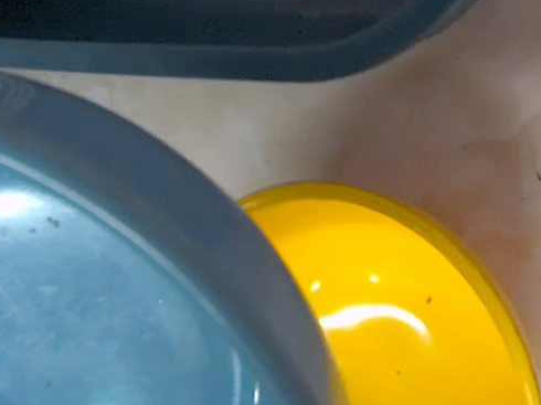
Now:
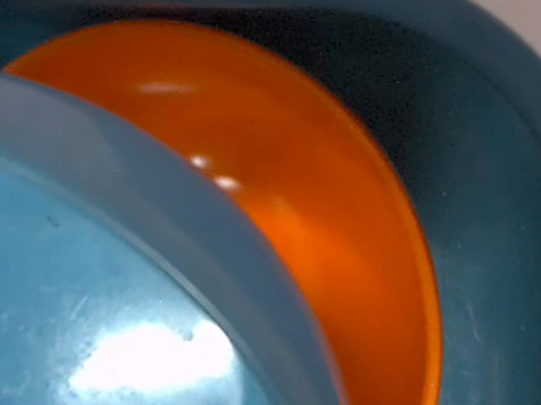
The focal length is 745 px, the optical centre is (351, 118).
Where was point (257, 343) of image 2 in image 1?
moved
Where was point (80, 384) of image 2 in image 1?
out of view
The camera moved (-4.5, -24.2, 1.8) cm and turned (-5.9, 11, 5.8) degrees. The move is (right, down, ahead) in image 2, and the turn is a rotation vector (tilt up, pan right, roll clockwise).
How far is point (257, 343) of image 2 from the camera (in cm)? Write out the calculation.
In image 1: it moved, so can't triangulate
Depth by eye: about 7.9 cm
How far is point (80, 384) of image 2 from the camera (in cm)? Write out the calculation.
In image 1: out of view, so can't triangulate
Depth by eye: about 13.1 cm
